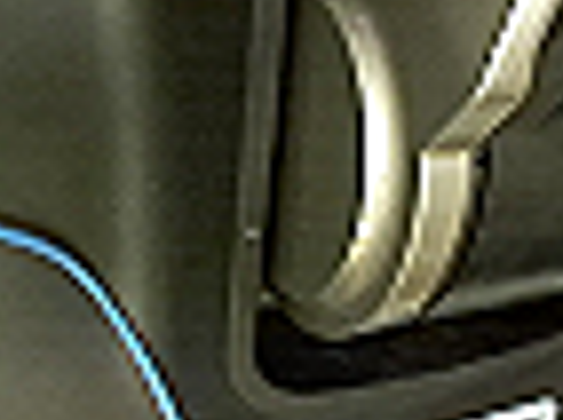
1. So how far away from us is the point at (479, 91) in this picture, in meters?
0.169 meters
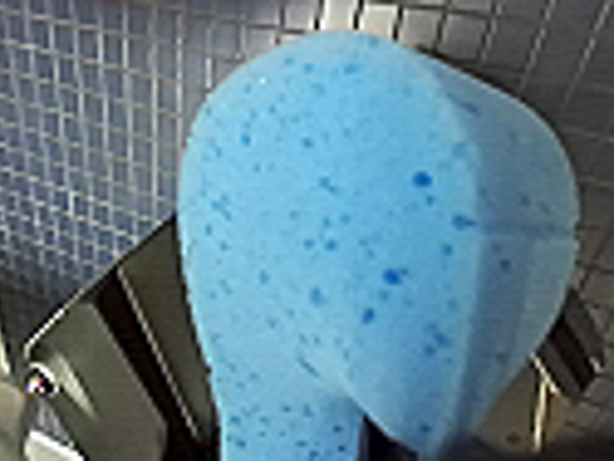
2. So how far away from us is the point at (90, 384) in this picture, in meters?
0.569 meters
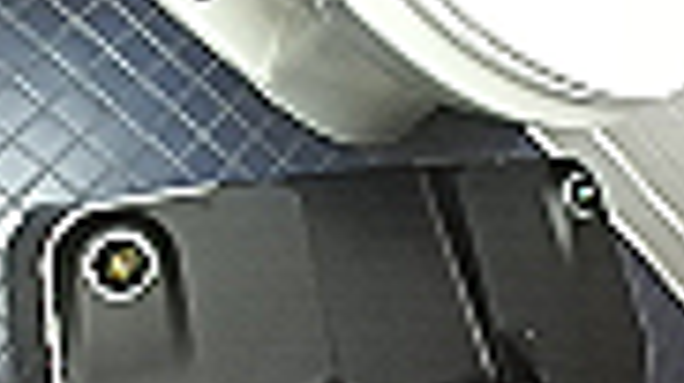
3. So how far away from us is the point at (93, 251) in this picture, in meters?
0.550 meters
